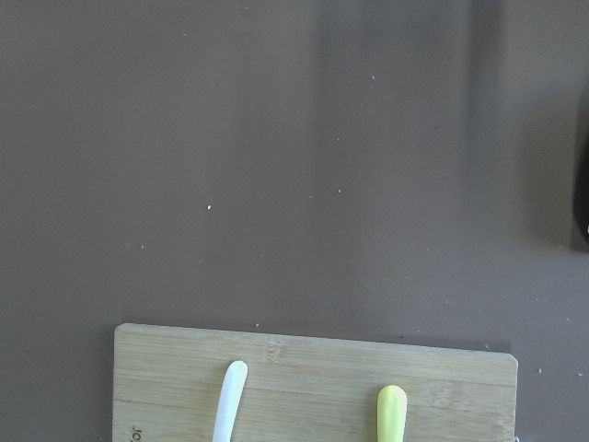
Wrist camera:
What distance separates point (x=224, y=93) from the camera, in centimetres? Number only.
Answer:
36.9
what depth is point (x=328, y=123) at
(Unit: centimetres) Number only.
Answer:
35.5
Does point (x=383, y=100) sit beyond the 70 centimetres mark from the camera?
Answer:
no
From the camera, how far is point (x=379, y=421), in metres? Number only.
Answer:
0.326
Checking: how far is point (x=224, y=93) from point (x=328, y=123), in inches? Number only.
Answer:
3.7
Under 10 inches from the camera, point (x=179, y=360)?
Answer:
no
